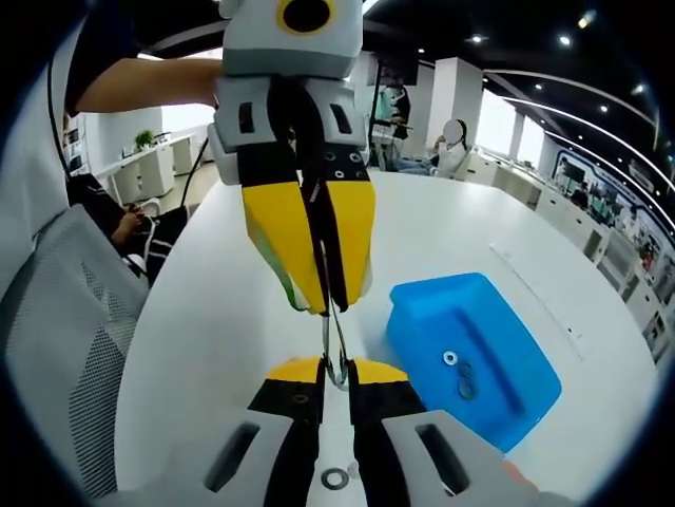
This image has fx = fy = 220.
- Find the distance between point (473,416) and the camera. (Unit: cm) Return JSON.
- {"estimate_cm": 13.1}
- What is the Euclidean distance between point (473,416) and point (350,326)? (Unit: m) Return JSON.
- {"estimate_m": 0.152}
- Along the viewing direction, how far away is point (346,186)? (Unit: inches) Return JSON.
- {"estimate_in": 3.3}
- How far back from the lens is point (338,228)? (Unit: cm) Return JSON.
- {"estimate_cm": 7.8}
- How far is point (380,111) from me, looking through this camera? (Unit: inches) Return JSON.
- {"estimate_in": 58.5}
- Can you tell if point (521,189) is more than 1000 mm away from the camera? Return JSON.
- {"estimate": true}
